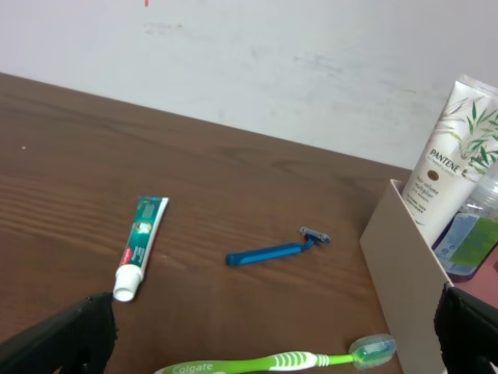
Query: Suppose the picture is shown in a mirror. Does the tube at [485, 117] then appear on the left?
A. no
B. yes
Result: B. yes
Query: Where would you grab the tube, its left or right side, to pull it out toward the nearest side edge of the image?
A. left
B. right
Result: B. right
